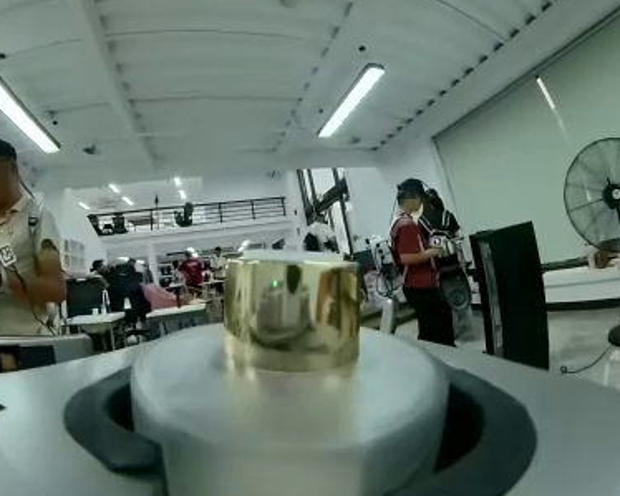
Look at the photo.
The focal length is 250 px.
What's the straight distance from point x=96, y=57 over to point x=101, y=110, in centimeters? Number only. 90.3
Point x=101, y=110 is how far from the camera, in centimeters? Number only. 176.5
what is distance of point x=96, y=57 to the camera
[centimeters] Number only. 107.5
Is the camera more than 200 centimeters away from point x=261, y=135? yes
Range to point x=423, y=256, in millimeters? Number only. 1641
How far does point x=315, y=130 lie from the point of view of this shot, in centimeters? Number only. 318.9
